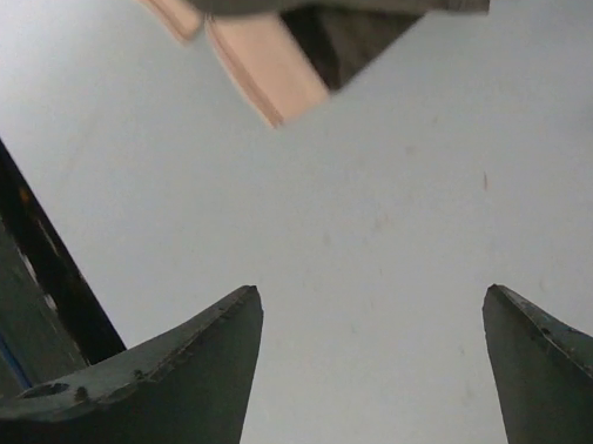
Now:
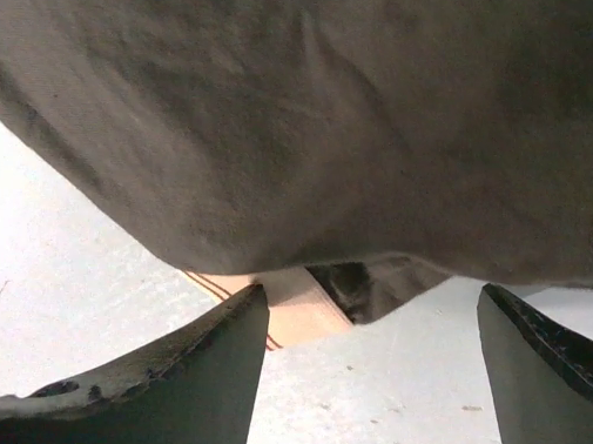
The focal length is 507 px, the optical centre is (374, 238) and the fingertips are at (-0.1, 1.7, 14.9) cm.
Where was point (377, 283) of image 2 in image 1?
[338, 52]
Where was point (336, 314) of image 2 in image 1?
[315, 78]
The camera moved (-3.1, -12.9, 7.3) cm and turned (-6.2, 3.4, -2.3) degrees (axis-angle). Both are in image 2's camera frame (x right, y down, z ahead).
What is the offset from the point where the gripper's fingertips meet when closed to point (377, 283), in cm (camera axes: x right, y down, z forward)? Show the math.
In image 1: (338, 52)
Lens distortion: small
Without the rotation = (338, 52) rotated by (6.2, -3.4, 2.3) degrees = (314, -16)
Parallax in y = -16 - 283 = -299 px
Pixels from centre = -16 - 238 = -254 px
Depth = (focal length * move down - pixels from centre * move ahead) / parallax = (507 * (-12.9) - (-254) * 7.3) / (-299) = (-6540.3 - (-1854.2)) / (-299) = -4686.1 / (-299) = 15.7 cm
Right of the camera = (x - centre x) * depth / focal length = (377 - 374) * 15.7 / 507 = 0.1 cm
Down from the camera = (y - centre y) * depth / focal length = (283 - 238) * 15.7 / 507 = 1.4 cm
Offset = (right, down, depth) - fingertips = (0.1, 1.4, 15.7) - (-0.1, 1.7, 14.9) = (0.2, -0.3, 0.8) cm
Would closing now pinch that exact spot? maybe
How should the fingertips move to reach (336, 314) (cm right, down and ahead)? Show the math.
In image 1: (315, 78)
Lens distortion: small
Without the rotation = (315, 78) rotated by (6.2, -3.4, 2.3) degrees = (289, 11)
Parallax in y = 11 - 314 = -303 px
Pixels from centre = 11 - 238 = -227 px
Depth = (focal length * move down - pixels from centre * move ahead) / parallax = (507 * (-12.9) - (-227) * 7.3) / (-303) = (-6540.3 - (-1657.1)) / (-303) = -4883.2 / (-303) = 16.1 cm
Right of the camera = (x - centre x) * depth / focal length = (336 - 374) * 16.1 / 507 = -1.2 cm
Down from the camera = (y - centre y) * depth / focal length = (314 - 238) * 16.1 / 507 = 2.4 cm
Offset = (right, down, depth) - fingertips = (-1.2, 2.4, 16.1) - (-0.1, 1.7, 14.9) = (-1.1, 0.7, 1.2) cm
Would closing now pinch that exact spot? maybe
